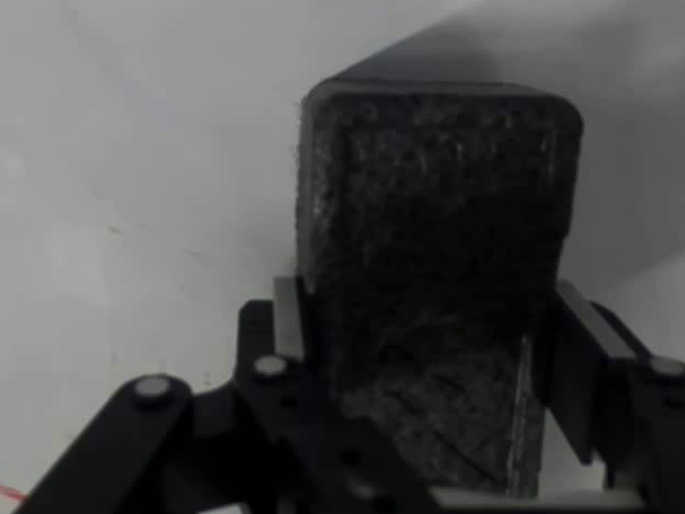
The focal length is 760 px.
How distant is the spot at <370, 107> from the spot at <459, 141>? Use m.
0.018m.

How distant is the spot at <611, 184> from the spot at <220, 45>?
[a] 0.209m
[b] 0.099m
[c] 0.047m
b

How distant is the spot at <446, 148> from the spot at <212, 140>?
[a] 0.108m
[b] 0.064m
b

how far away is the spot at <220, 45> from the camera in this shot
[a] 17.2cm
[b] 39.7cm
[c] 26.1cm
a

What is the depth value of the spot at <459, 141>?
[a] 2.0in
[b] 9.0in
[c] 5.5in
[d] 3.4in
c

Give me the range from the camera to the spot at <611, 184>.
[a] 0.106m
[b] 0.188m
b

